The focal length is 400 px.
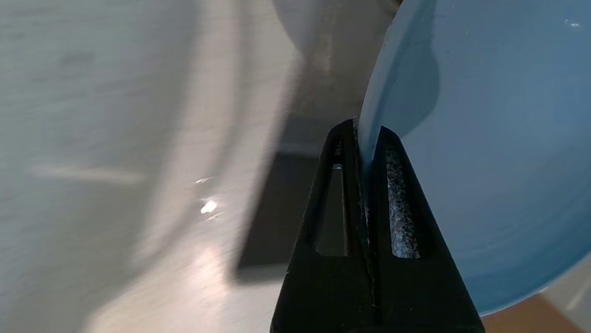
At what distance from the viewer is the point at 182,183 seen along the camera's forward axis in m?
0.253

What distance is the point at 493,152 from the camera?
178 millimetres

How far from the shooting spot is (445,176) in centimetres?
17.4

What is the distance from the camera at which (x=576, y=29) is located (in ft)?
0.532

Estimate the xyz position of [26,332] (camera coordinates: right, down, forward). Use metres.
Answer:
(-0.158, 0.098, 0.246)

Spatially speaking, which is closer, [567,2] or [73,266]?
[567,2]

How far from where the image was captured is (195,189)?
0.259m

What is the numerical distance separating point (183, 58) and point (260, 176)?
0.321 feet

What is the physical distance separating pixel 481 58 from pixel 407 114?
3.7cm

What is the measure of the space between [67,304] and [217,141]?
133mm

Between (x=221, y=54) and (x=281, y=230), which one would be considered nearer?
(x=221, y=54)

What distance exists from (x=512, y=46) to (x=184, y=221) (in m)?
0.212

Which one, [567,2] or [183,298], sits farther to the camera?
[183,298]

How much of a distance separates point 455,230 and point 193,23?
17.0 cm

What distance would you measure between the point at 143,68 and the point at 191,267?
5.67 inches

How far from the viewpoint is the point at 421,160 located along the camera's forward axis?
0.164 metres

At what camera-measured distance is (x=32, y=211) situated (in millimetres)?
216

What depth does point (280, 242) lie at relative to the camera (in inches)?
12.71

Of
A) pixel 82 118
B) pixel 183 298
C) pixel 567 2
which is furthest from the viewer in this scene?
pixel 183 298

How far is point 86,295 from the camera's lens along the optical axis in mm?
255

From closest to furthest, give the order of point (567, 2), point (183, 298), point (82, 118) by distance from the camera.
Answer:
point (567, 2) → point (82, 118) → point (183, 298)

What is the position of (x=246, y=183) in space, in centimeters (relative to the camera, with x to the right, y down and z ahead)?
(-3.3, 1.1, 27.7)

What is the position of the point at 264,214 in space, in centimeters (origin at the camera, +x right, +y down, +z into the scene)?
(-2.2, 3.5, 30.0)
